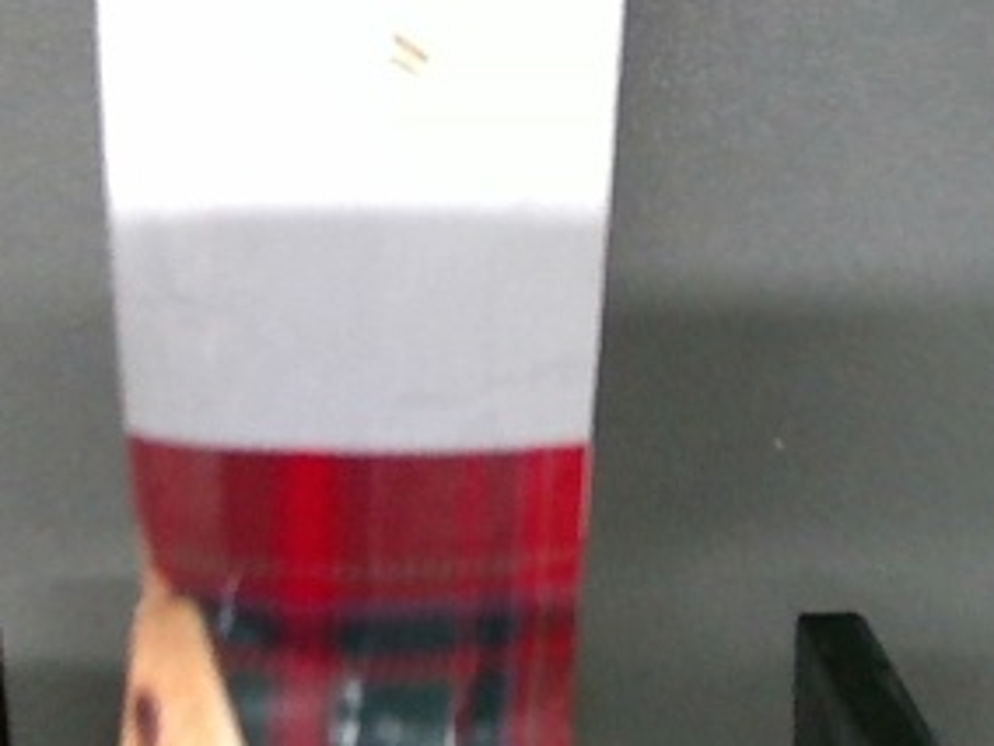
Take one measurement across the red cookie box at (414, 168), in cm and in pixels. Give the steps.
True size: about 3.8 cm
Opposite edges: (103, 168), (610, 168)
Apparent size = 610 - 103 = 507 px
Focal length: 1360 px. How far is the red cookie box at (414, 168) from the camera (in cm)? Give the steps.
Depth = focal length * true size / apparent size = 1360 * 3.8 / 507 = 10.2 cm
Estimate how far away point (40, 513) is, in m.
0.186
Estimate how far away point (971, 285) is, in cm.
18.2
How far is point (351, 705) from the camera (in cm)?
10.2
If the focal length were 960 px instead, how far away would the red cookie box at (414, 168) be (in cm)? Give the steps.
Depth = focal length * true size / apparent size = 960 * 3.8 / 507 = 7.2 cm
